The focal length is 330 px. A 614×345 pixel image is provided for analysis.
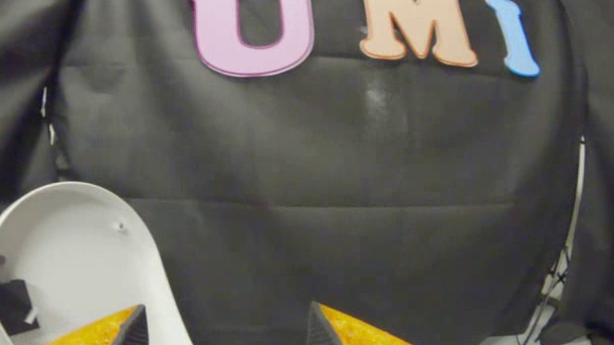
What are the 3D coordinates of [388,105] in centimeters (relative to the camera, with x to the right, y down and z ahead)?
(18.7, -17.2, 71.5)

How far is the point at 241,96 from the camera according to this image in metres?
0.693

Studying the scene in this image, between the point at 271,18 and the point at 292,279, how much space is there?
26.86 inches

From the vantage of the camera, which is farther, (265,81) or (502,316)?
(502,316)

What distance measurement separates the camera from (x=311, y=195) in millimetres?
710

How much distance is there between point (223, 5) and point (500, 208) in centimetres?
89.5

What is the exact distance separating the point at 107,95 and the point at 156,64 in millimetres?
146

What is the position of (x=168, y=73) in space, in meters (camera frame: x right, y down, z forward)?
(-0.309, -0.267, 0.680)

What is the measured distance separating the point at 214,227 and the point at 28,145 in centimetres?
47.9

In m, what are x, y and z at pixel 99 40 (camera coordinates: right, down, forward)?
(-0.496, -0.393, 0.645)

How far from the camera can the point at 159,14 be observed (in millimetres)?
666

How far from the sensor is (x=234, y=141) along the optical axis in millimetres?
696

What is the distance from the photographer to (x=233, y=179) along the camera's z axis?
699 mm

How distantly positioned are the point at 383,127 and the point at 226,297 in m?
0.573

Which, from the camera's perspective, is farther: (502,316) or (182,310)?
(502,316)

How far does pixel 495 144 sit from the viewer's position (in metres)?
0.751

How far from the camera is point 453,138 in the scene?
73.6cm

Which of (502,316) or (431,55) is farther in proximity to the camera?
(502,316)

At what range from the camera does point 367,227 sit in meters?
0.724

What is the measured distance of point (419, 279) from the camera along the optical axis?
0.748 metres
